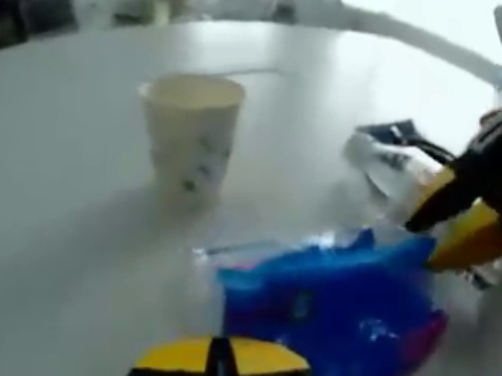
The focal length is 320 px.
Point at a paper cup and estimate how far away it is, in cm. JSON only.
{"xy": [193, 135], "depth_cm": 19.4}
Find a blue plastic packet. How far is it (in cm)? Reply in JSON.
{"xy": [343, 310], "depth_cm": 12.9}
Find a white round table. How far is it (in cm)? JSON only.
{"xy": [25, 225], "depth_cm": 20.2}
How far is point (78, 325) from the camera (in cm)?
15.0
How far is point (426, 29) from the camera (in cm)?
176.9
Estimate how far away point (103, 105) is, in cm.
37.3
